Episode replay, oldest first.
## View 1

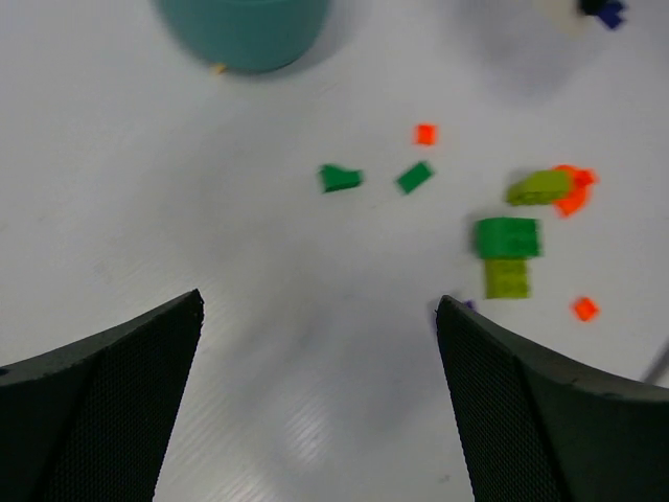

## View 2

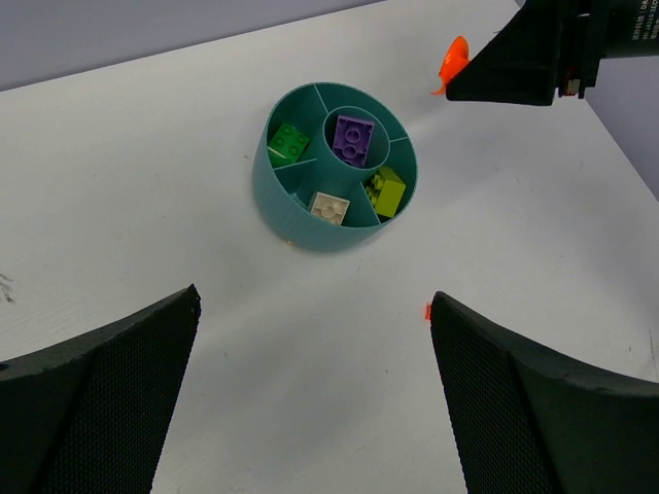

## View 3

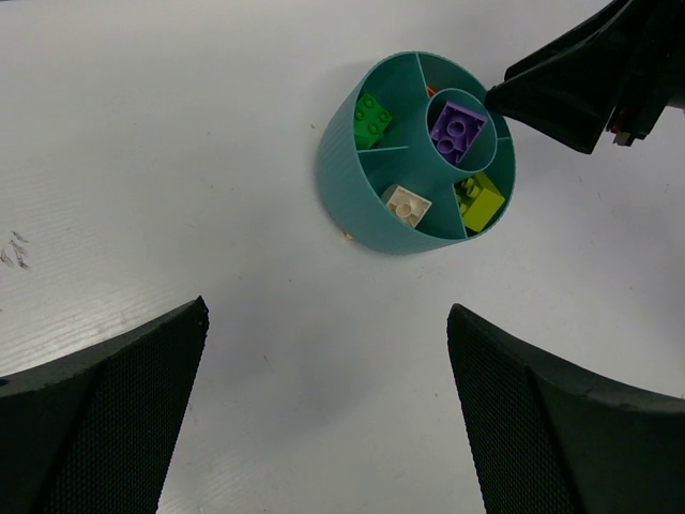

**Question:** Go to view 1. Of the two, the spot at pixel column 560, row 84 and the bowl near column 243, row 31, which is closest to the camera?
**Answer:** Closer: the bowl near column 243, row 31

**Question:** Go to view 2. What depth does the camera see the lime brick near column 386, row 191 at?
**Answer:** Roughly 34.6 cm from the viewpoint.

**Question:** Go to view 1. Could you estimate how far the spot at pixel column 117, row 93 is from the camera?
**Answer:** About 33.0 cm from the camera.

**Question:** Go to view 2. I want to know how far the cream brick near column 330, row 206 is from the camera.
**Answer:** I'd say 36.4 cm.

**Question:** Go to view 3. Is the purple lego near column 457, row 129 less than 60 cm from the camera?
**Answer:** yes

